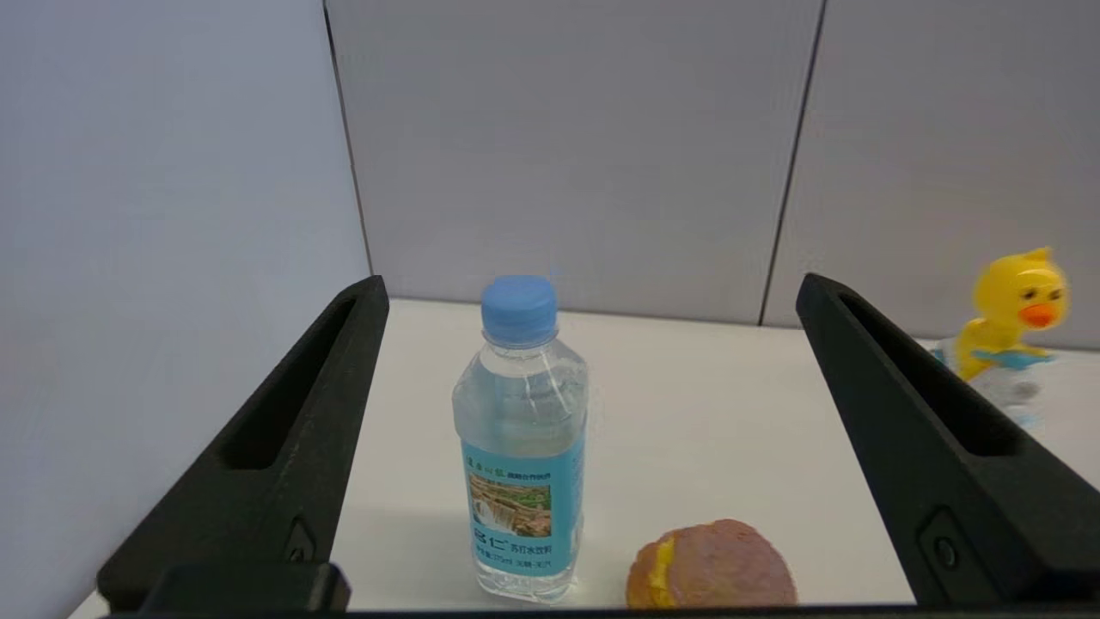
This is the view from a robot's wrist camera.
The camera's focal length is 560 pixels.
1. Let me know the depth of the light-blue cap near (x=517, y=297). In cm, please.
22.9 cm
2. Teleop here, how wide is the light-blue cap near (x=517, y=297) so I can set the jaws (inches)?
1.2 in
